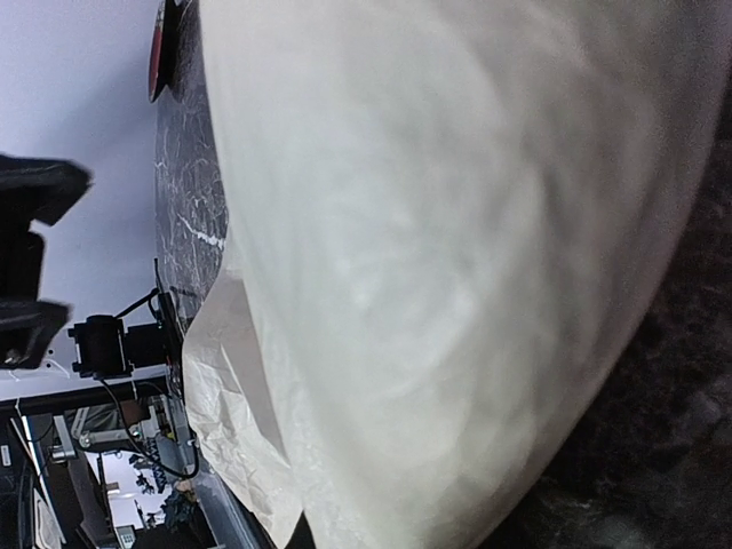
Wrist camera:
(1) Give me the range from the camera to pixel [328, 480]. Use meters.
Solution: Around 0.091 meters.
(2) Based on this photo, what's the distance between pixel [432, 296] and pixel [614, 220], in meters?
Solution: Around 0.032 meters.
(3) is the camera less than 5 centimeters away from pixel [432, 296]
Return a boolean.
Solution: False
